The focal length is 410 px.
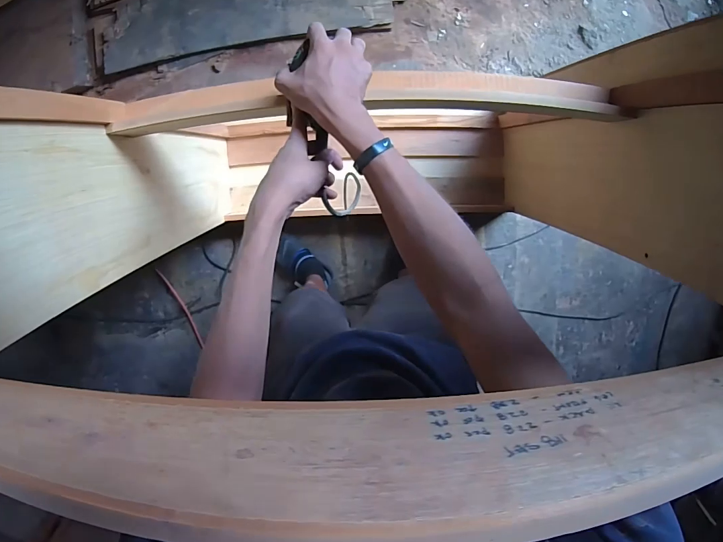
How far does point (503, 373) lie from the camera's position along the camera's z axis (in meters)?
0.332

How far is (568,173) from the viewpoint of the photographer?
858 mm

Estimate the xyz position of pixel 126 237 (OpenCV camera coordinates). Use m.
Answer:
(-0.408, -0.061, 0.638)

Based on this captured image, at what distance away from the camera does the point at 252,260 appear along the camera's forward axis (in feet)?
1.306

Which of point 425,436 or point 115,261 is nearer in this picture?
point 425,436

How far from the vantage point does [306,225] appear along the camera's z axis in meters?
1.348

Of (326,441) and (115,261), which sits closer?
(326,441)

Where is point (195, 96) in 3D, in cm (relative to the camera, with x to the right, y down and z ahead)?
(-25.5, -28.0, 57.4)

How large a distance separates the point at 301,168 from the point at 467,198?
0.988 m

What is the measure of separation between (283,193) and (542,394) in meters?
0.309

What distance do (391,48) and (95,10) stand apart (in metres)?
1.172

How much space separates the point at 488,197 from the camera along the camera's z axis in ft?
4.334

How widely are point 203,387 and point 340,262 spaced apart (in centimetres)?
105.5

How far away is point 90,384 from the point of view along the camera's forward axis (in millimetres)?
1601

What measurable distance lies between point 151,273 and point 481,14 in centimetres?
160.4

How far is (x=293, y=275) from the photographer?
54.21 inches

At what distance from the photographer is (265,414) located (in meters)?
0.231

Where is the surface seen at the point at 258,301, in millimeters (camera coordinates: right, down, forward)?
(-103, 31, 406)

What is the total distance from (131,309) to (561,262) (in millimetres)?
1658

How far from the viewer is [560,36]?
1.314 meters
